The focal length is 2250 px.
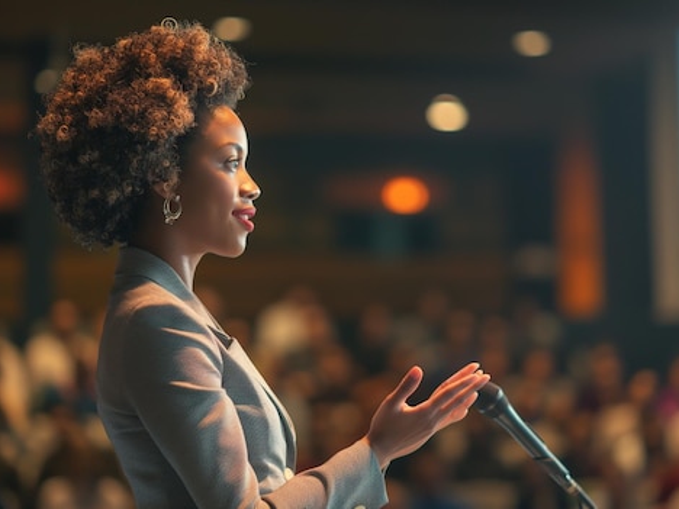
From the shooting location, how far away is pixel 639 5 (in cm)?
1293

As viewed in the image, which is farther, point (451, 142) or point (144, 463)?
point (451, 142)

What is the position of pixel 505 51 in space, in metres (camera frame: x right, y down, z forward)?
(1.04, -1.27, 14.11)

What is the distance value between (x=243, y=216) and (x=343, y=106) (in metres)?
14.6

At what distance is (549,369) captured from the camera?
11.5 meters

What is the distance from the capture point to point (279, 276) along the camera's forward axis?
16.8 m

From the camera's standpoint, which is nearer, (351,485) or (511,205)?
(351,485)

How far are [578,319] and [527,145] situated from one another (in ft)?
13.0

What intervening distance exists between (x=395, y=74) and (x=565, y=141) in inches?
121

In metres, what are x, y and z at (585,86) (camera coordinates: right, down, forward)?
(1.74, -1.19, 15.92)

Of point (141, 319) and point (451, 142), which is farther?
point (451, 142)

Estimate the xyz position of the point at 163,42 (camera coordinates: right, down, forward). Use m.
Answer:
(-0.18, -0.21, 2.28)

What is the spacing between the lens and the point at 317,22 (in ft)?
42.6

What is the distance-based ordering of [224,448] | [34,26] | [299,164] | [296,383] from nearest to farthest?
[224,448] → [296,383] → [34,26] → [299,164]

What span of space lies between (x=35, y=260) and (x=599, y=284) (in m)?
4.42

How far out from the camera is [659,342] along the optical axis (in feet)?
45.4

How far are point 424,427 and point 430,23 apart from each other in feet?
35.6

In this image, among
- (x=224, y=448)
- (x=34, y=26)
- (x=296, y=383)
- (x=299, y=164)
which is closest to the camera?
(x=224, y=448)

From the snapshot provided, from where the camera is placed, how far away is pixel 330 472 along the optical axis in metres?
2.20

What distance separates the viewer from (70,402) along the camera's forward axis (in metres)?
9.77

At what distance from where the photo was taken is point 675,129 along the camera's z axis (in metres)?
13.5

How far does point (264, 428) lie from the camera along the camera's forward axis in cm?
223

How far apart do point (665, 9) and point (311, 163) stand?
16.4 ft
